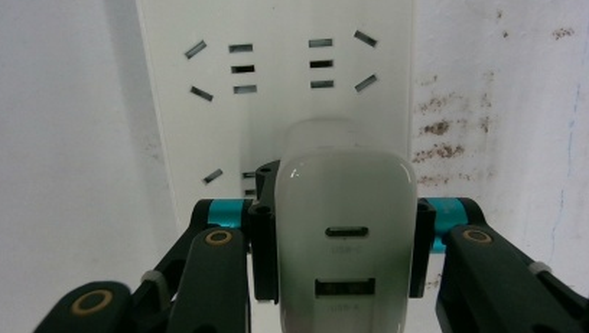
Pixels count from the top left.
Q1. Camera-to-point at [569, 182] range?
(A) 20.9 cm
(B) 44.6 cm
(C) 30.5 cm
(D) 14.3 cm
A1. (D) 14.3 cm

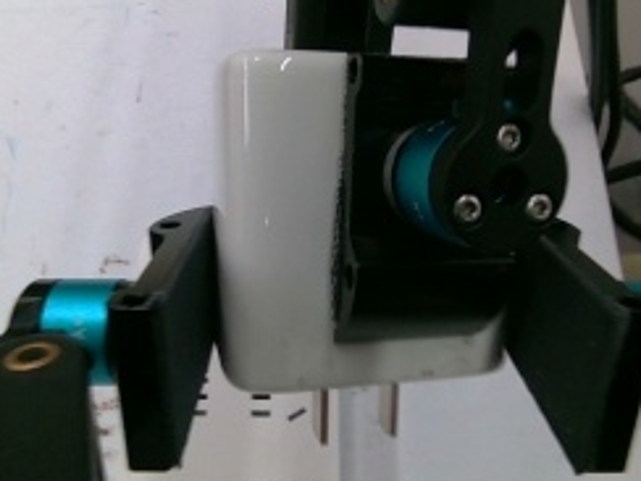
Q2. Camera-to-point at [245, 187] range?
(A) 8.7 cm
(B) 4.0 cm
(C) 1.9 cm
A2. (A) 8.7 cm

